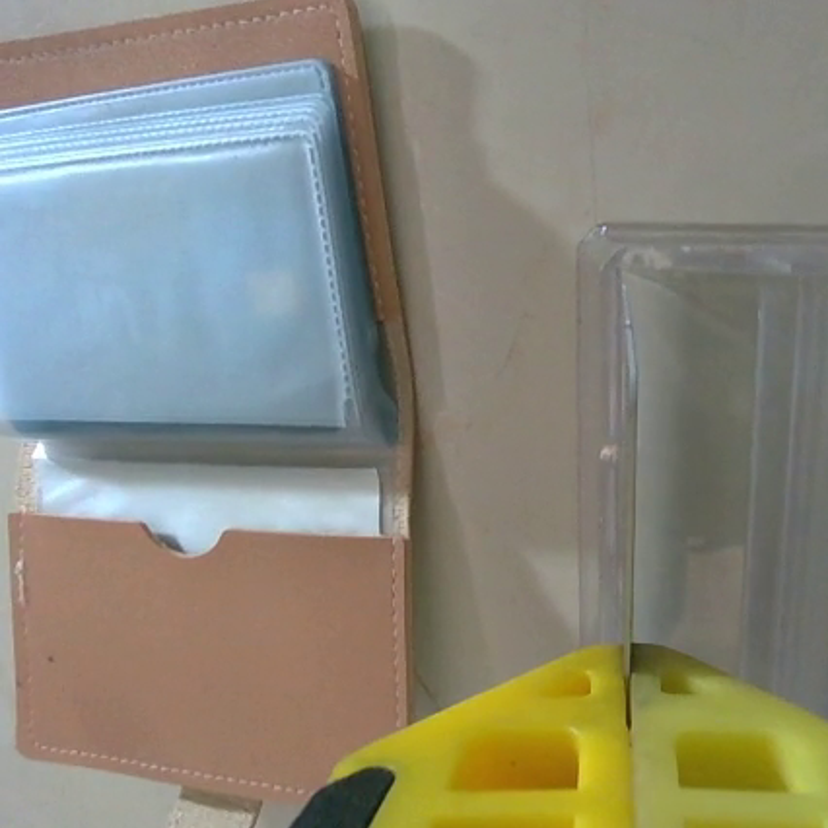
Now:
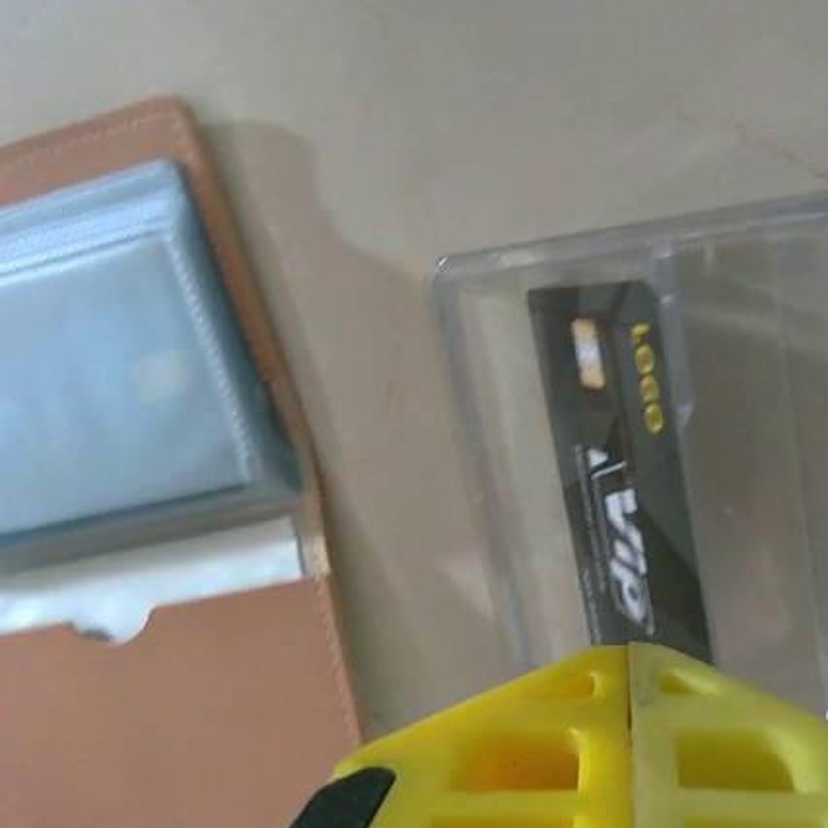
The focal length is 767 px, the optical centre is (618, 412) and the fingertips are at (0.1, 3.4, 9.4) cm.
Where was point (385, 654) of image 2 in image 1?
[450, 632]
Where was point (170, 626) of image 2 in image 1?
[239, 552]
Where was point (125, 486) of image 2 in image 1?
[219, 401]
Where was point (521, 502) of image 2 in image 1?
[637, 514]
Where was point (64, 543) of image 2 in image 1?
[151, 444]
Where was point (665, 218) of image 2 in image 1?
out of view
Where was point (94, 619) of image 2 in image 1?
[168, 525]
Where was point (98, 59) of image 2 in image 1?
out of view
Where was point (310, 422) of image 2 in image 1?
[417, 373]
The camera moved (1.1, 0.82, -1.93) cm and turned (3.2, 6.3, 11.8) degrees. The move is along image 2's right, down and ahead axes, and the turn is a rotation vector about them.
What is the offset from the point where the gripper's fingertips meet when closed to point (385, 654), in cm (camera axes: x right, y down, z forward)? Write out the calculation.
Same point in image 1: (450, 632)
Lens distortion: small
Without the rotation = (450, 632) rotated by (-3.2, -6.3, -11.8) degrees = (412, 726)
Shift in y = 726 − 654 = 72 px
Pixels from centre = 726 − 412 = 314 px
Depth = (focal length × move down − pixels from centre × move ahead) / shift = (767 × 0.82 − 314 × (-1.93)) / 72 = (628.94 − (-606.02)) / 72 = 1234.96 / 72 = 17.2 cm
Right of the camera = (x − centre x) × depth / focal length = (385 − 618) × 17.2 / 767 = -5.2 cm
Down from the camera = (y − centre y) × depth / focal length = (654 − 412) × 17.2 / 767 = 5.4 cm
Offset = (right, down, depth) − fingertips = (-5.2, 5.4, 17.2) − (0.1, 3.4, 9.4) = (-5.3, 2.0, 7.8) cm
Would closing now pinch that exact spot? no
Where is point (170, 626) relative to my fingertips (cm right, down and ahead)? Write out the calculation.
Same point in image 1: (239, 552)
Lens distortion: small
Without the rotation = (239, 552) rotated by (-3.2, -6.3, -11.8) degrees = (167, 697)
Shift in y = 697 − 626 = 71 px
Pixels from centre = 697 − 412 = 285 px
Depth = (focal length × move down − pixels from centre × move ahead) / shift = (767 × 0.82 − 285 × (-1.93)) / 71 = (628.94 − (-550.05)) / 71 = 1178.99 / 71 = 16.6 cm
Right of the camera = (x − centre x) × depth / focal length = (170 − 618) × 16.6 / 767 = -9.7 cm
Down from the camera = (y − centre y) × depth / focal length = (626 − 412) × 16.6 / 767 = 4.6 cm
Offset = (right, down, depth) − fingertips = (-9.7, 4.6, 16.6) − (0.1, 3.4, 9.4) = (-9.8, 1.2, 7.2) cm
Would closing now pinch that exact spot? no
